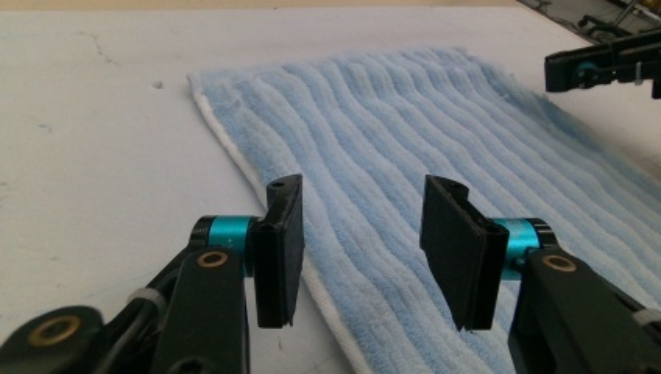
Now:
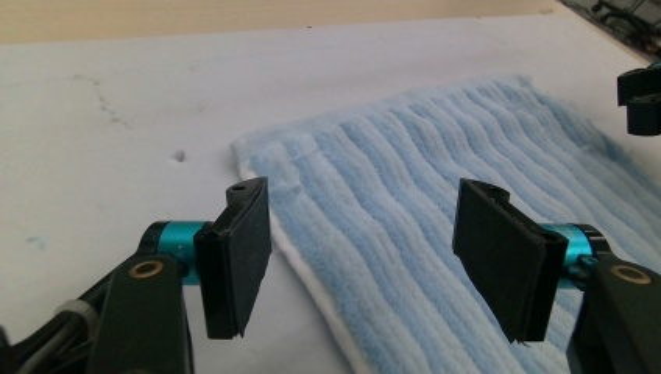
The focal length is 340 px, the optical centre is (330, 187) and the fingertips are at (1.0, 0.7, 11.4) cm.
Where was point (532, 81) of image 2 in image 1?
[467, 49]
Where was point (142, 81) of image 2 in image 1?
[131, 37]
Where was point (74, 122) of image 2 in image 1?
[77, 61]
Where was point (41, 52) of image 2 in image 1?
[52, 16]
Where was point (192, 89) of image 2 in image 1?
[169, 43]
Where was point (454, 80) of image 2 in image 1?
[396, 46]
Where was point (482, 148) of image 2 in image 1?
[406, 91]
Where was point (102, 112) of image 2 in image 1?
[98, 56]
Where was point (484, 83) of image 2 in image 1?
[420, 48]
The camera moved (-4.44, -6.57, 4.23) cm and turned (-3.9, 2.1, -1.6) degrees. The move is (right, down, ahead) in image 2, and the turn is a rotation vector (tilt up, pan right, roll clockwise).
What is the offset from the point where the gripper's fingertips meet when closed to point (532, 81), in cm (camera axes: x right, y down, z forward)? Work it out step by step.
Match in image 1: (467, 49)
Lens distortion: small
Without the rotation = (467, 49) rotated by (3.9, -2.1, 1.6) degrees = (461, 27)
Parallax in x = 461 - 532 = -71 px
Pixels from centre = 461 - 330 = 131 px
Depth = (focal length * move right - pixels from centre * move ahead) / parallax = (340 * (-4.44) - 131 * 4.23) / (-71) = (-1509.6 - 554.13) / (-71) = -2063.73 / (-71) = 29.1 cm
Right of the camera: about 17.5 cm
Down from the camera: about -9.1 cm
From the fingertips = (right, down, depth) - fingertips = (17.5, -9.1, 29.1) - (1.0, 0.7, 11.4) = (16.5, -9.8, 17.7) cm
If I closed now, would that point be between the fingertips? no
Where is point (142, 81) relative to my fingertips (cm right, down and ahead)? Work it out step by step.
Match in image 1: (131, 37)
Lens distortion: small
Without the rotation = (131, 37) rotated by (3.9, -2.1, 1.6) degrees = (111, -2)
Parallax in y = -2 - 81 = -83 px
Pixels from centre = -2 - 187 = -189 px
Depth = (focal length * move down - pixels from centre * move ahead) / parallax = (340 * (-6.57) - (-189) * 4.23) / (-83) = (-2233.8 - (-799.47)) / (-83) = -1434.33 / (-83) = 17.3 cm
Right of the camera = (x - centre x) * depth / focal length = (142 - 330) * 17.3 / 340 = -9.6 cm
Down from the camera = (y - centre y) * depth / focal length = (81 - 187) * 17.3 / 340 = -5.4 cm
From the fingertips = (right, down, depth) - fingertips = (-9.6, -5.4, 17.3) - (1.0, 0.7, 11.4) = (-10.6, -6.1, 5.9) cm
If I closed now, would that point be between the fingertips? no
